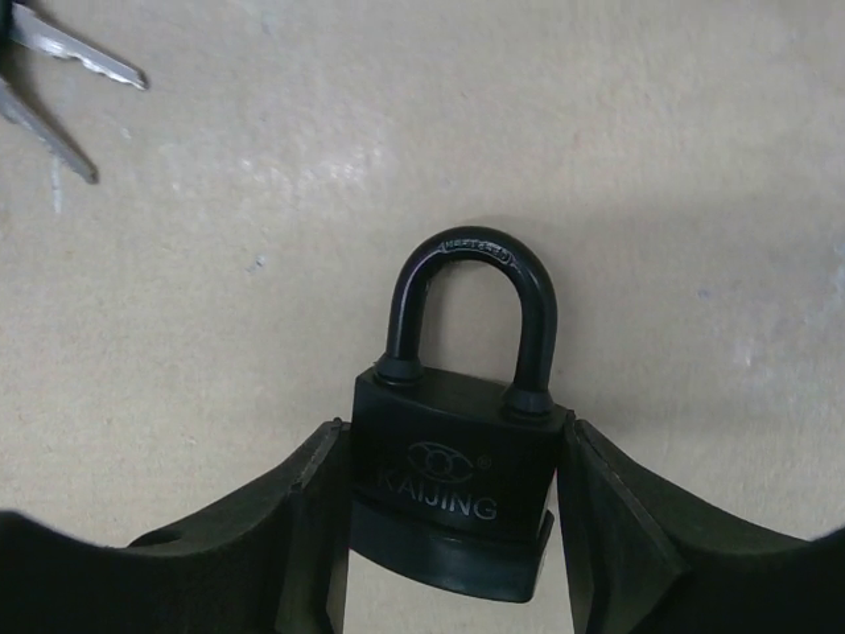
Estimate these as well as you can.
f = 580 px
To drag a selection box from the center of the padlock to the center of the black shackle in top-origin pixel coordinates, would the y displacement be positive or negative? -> negative
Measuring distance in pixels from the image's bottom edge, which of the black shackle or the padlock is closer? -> the padlock
